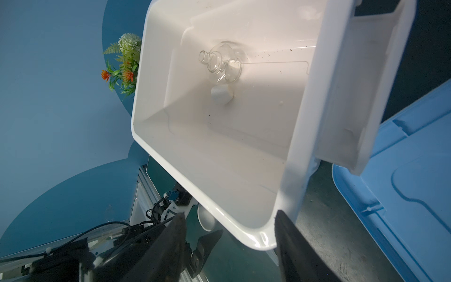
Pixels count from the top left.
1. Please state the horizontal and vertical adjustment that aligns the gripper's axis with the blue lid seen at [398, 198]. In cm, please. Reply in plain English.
Aligning the claw with the blue lid seen at [398, 198] in the gripper frame takes 19.6 centimetres to the right and 5.9 centimetres down.
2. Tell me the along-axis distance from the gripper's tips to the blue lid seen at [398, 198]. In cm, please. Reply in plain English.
Projected onto the approach axis, the distance from the fingertips to the blue lid seen at [398, 198] comes to 6.3 centimetres.
